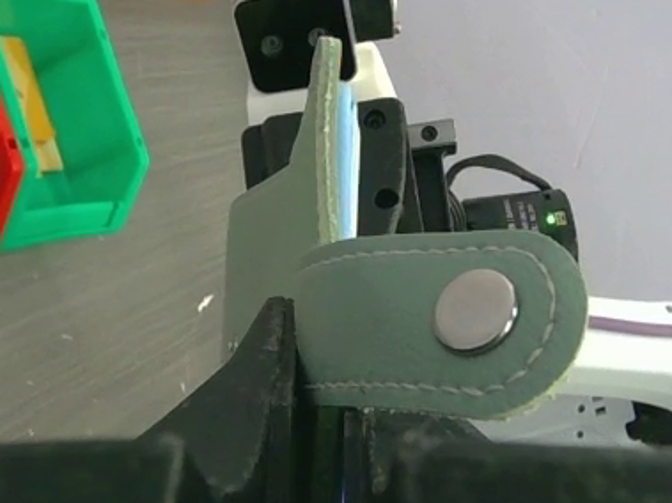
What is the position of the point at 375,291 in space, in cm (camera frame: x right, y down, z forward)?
(0.5, 0.5, 9.4)

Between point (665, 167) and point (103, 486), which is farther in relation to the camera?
point (665, 167)

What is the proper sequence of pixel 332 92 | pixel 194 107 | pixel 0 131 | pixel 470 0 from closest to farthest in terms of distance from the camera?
pixel 332 92
pixel 0 131
pixel 194 107
pixel 470 0

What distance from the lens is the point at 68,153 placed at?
0.598 metres

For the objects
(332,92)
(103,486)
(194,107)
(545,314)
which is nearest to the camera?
(103,486)

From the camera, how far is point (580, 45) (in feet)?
2.711

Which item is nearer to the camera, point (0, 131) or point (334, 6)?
point (334, 6)

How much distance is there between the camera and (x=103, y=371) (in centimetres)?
58.4

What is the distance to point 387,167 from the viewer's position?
25.4 centimetres

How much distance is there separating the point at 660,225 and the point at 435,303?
2.716 feet

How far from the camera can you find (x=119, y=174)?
1.914ft

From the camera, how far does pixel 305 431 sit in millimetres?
87

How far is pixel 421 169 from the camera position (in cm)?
28.3

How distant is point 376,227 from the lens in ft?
0.794

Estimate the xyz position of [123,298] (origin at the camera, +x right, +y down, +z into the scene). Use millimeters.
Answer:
(-174, 38, 626)

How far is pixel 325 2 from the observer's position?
267mm

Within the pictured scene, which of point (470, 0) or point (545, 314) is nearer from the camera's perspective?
point (545, 314)

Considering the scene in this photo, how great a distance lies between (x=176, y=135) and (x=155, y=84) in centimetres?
5.5

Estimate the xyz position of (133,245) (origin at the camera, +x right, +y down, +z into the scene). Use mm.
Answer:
(-173, -6, 655)

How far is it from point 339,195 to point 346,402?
5.0 centimetres

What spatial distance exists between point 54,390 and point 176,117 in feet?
1.057

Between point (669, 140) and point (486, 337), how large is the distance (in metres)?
0.819

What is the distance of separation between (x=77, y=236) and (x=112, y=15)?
0.270 meters
